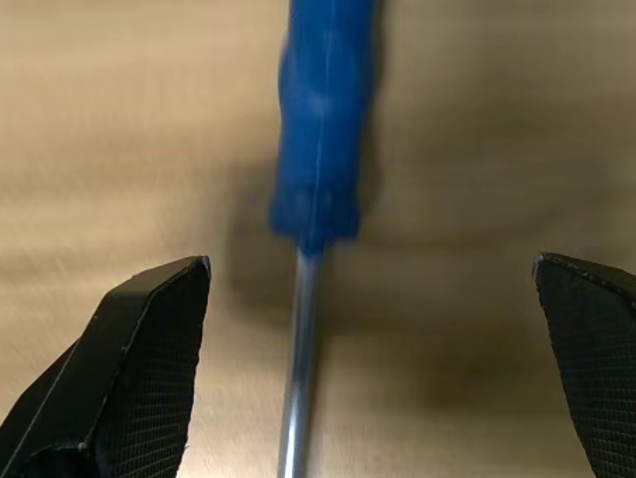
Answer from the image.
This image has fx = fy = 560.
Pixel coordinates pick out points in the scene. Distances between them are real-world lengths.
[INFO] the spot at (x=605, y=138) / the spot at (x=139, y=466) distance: 10 centimetres.
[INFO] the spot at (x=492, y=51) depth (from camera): 12 centimetres.
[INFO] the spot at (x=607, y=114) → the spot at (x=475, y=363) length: 6 centimetres.
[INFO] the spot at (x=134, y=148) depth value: 12 centimetres.
